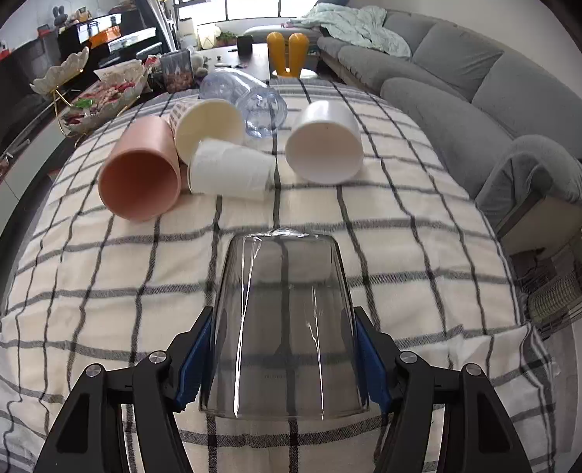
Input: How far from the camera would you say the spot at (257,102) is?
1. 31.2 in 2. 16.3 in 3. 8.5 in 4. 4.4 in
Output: 3
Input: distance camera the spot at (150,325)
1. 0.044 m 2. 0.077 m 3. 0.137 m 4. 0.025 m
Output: 3
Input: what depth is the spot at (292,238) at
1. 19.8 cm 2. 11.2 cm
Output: 2
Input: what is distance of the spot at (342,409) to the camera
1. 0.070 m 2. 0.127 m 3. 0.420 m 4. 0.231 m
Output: 1
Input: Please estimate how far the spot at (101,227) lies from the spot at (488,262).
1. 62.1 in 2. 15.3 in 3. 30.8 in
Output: 2
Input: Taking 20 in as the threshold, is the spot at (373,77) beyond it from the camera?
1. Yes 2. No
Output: 1
